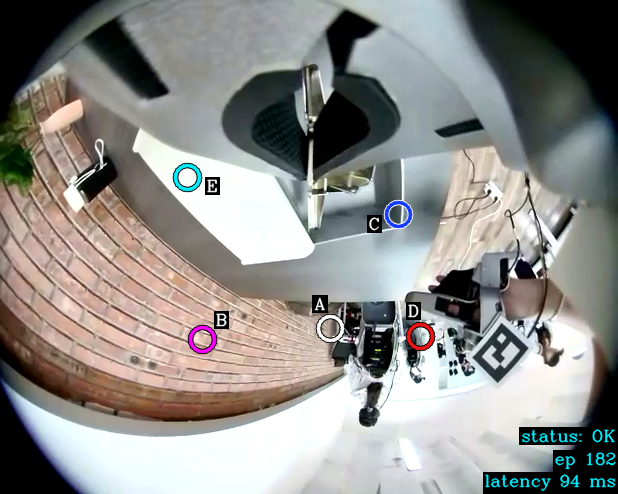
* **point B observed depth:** 0.512 m.
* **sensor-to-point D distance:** 2.926 m.
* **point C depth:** 0.167 m.
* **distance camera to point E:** 0.131 m.
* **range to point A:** 2.328 m.
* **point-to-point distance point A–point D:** 2.798 m.
